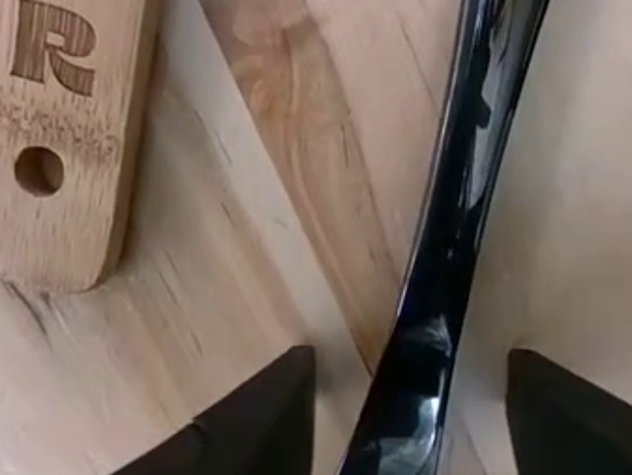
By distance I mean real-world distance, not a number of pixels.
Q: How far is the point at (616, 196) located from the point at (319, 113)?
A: 1.9 in
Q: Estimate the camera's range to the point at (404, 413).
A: 3.8 in
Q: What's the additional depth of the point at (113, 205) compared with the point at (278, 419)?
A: 0.8 in
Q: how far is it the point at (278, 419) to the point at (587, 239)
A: 2.3 in
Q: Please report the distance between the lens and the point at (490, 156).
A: 3.7 in
